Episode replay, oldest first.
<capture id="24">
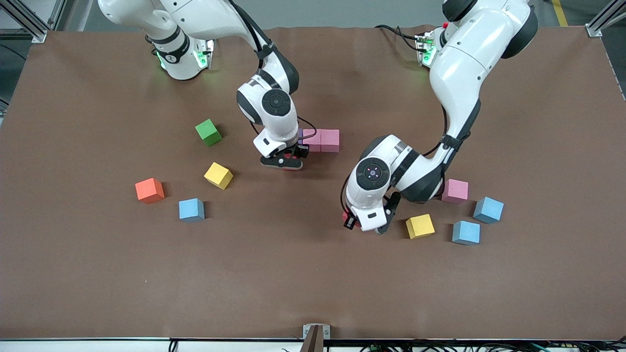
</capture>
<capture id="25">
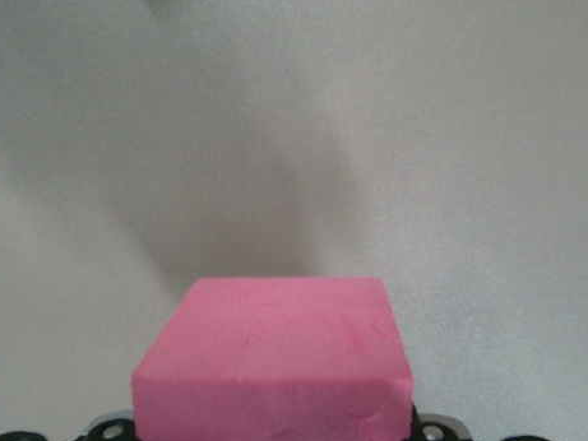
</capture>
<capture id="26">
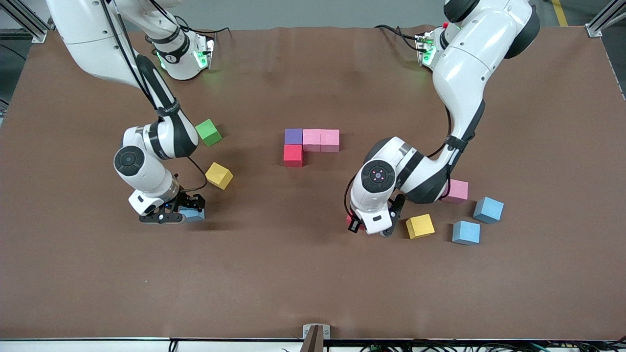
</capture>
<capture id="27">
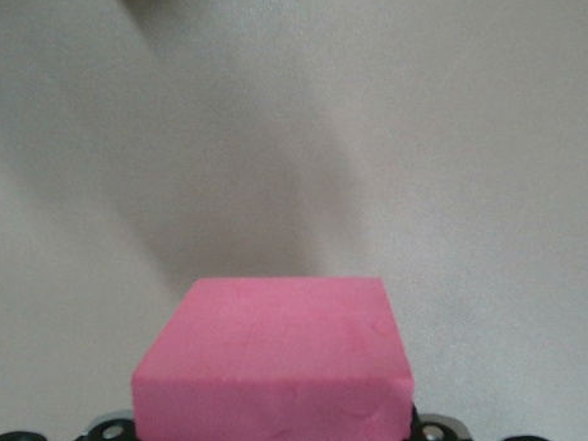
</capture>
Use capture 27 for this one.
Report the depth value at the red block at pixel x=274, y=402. Its depth is about 10.4 cm.
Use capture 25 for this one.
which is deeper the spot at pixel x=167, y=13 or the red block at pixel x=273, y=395 The spot at pixel x=167, y=13, I'd say.
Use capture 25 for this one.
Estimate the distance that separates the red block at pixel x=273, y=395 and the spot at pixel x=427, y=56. Just about 16.1 cm.
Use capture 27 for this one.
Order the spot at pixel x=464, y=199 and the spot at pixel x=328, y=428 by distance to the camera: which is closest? The spot at pixel x=328, y=428.
